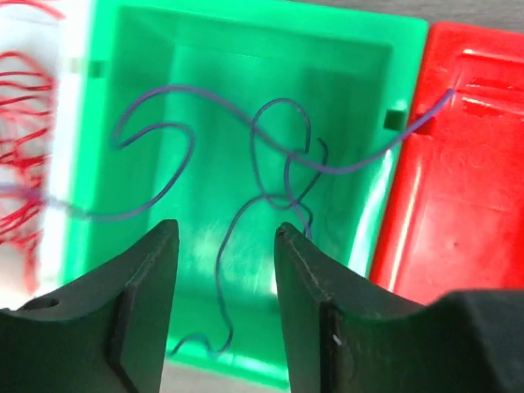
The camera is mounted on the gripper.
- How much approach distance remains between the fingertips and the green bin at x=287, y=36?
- 6.1 cm
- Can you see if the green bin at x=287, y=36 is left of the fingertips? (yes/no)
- no
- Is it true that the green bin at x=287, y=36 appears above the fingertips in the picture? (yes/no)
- yes
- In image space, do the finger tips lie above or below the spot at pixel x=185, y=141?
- below
